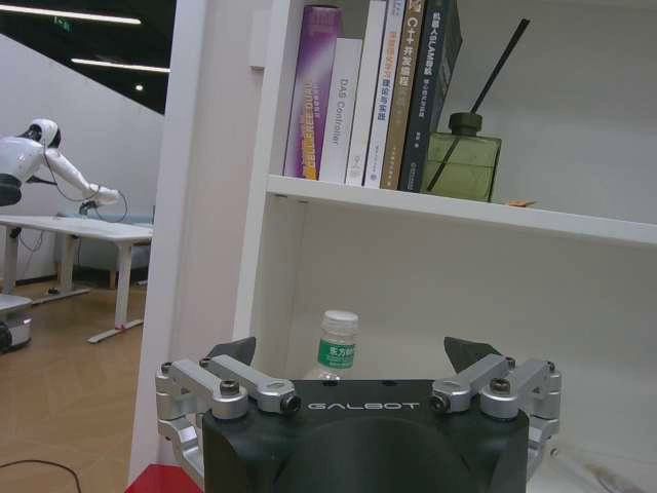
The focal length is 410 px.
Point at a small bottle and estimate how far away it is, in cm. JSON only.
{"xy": [336, 351], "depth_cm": 44.0}
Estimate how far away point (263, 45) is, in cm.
64.1
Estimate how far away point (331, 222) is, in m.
0.650
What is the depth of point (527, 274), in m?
0.622
